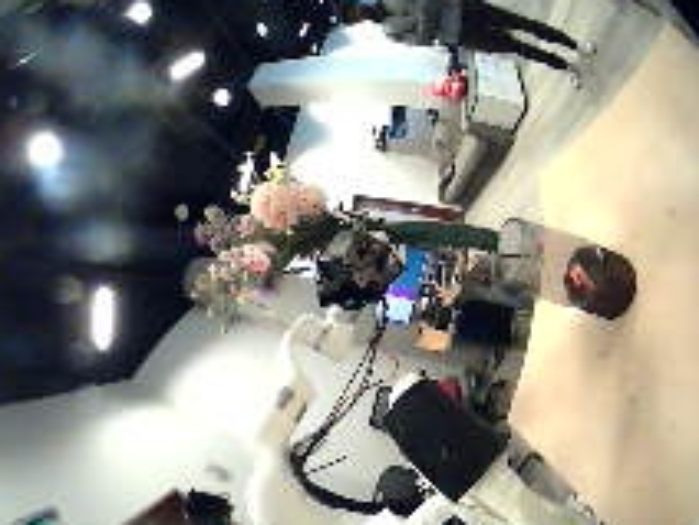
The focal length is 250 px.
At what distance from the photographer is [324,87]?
142.27 inches

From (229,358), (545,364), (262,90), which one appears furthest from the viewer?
(262,90)

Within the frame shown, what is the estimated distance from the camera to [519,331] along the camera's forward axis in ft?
5.78

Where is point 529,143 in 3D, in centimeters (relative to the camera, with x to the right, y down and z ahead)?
(168.3, -115.9, 197.0)

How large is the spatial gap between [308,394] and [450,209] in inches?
161.15

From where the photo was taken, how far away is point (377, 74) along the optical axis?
3214 millimetres

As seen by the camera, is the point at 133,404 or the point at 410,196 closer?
the point at 133,404

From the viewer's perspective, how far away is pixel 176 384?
1879mm

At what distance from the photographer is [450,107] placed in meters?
2.83

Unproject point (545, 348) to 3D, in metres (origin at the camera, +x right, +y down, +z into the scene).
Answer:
(0.498, 0.193, 0.510)

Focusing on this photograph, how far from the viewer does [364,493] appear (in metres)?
1.28

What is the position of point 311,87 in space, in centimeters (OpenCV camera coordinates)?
(-55.1, -288.4, 366.5)

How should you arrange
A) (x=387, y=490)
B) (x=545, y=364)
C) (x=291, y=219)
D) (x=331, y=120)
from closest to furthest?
1. (x=291, y=219)
2. (x=545, y=364)
3. (x=387, y=490)
4. (x=331, y=120)

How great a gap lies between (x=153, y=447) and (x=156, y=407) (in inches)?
19.16

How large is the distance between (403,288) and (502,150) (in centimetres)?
217.1

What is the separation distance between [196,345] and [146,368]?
0.62 meters

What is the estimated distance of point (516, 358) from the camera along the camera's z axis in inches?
66.33

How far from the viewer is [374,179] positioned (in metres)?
4.28

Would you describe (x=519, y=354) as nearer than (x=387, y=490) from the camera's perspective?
No

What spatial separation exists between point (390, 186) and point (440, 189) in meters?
0.85

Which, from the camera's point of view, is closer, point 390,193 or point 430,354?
point 430,354

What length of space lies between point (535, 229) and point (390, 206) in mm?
3929

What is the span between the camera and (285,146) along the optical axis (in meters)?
4.82
